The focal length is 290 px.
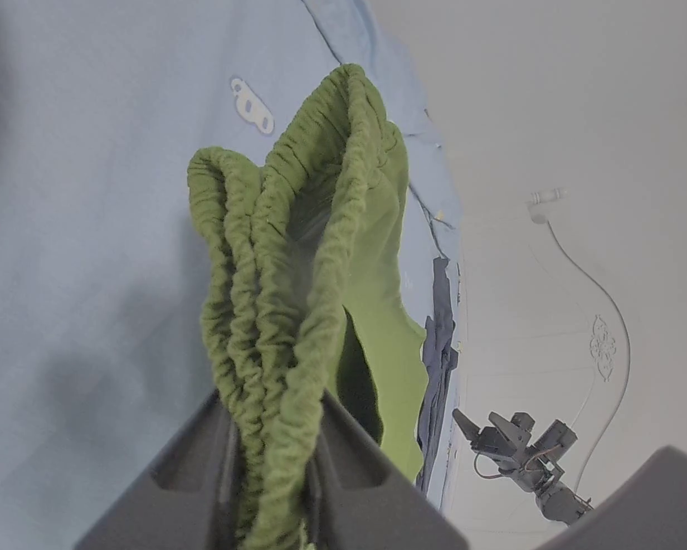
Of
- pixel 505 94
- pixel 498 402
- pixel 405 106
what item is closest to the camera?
pixel 405 106

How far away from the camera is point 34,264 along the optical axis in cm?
6.8

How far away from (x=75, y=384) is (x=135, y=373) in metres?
0.028

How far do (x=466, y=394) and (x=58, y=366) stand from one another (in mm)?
1194

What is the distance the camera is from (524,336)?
1.046 m

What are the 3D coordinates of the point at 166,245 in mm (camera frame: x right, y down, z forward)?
(-86, -13, 123)

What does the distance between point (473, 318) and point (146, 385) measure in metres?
1.232

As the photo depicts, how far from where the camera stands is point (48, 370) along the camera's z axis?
0.233 ft

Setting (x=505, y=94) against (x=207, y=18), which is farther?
(x=505, y=94)

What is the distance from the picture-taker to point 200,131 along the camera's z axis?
144 mm

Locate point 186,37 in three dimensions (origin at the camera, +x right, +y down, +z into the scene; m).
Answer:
(-0.096, -0.157, 0.131)

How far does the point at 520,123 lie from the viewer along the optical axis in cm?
147.8

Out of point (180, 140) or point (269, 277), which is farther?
point (180, 140)

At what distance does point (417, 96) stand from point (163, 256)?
741mm

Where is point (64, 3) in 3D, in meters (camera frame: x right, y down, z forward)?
(-0.130, -0.134, 0.057)

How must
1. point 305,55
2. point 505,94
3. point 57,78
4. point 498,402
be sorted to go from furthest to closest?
point 505,94, point 498,402, point 305,55, point 57,78

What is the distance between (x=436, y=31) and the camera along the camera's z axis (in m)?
1.090

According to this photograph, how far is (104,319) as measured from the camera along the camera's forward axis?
9.4 cm

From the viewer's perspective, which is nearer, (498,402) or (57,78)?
(57,78)

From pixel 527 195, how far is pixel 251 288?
1.600m

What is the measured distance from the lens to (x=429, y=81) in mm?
1362

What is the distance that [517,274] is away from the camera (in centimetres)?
116.4

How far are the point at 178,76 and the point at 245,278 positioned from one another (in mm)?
148
